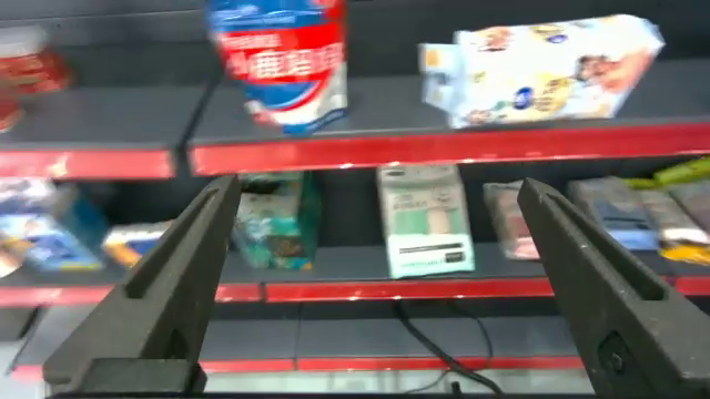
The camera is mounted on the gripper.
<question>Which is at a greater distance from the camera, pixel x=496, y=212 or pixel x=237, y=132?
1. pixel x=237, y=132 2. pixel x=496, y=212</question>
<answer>2</answer>
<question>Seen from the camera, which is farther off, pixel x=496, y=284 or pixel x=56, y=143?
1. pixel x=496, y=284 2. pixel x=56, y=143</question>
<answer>1</answer>
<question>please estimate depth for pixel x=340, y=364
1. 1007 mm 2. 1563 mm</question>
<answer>1</answer>
